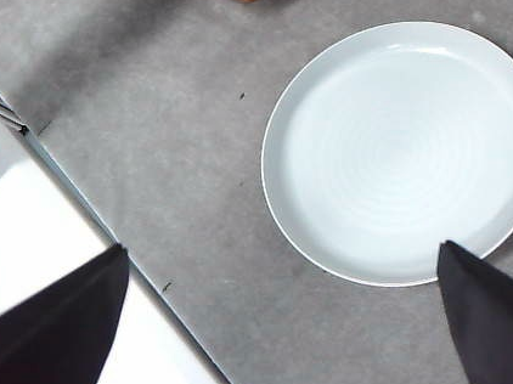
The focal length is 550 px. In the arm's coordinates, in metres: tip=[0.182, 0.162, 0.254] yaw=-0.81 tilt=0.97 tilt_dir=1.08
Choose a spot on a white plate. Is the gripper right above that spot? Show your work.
White plate: at (404, 142)
Going straight down, the gripper lands at: (457, 375)
Gap right in the image ≈ -0.011 m
Gap up in the image ≈ 0.143 m
Image right, in the arm's axes = (cos(yaw), sin(yaw)) = (cos(-0.81), sin(-0.81)) = (0.689, -0.724)
Image up, in the arm's axes = (-sin(yaw), cos(yaw)) = (0.724, 0.689)
Move = gap right * image right + gap up * image up = -0.011 * (0.689, -0.724) + 0.143 * (0.724, 0.689) = (0.096, 0.106) m
New position = tip + move = (0.182, 0.162) + (0.096, 0.106) = (0.278, 0.268) m
Distance to move = sqrt(0.096^2 + 0.106^2) = 0.143 m
Lined up (within 0.02 m)? 0.143 >= 0.02, so no
